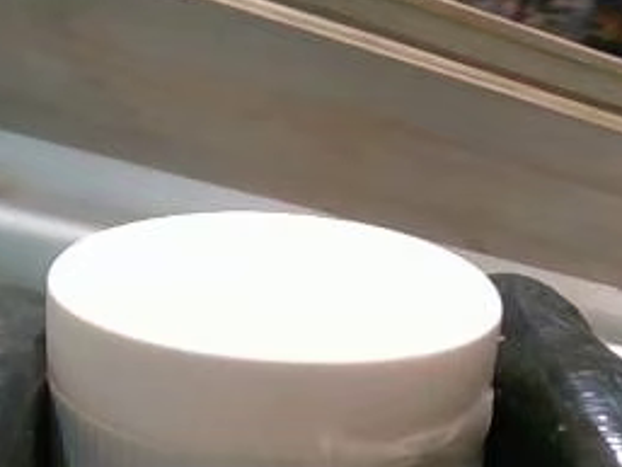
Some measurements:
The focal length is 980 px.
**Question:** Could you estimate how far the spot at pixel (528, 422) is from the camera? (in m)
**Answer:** It's about 0.07 m away.

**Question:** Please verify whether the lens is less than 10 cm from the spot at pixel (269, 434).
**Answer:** yes

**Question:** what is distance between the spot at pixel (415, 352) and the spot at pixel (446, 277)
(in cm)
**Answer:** 2 cm or so.

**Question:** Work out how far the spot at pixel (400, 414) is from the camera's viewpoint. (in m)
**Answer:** It's about 0.07 m away.

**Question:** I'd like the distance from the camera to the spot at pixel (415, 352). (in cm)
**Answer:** 7 cm.

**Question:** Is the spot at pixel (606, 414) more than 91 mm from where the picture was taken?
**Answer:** no

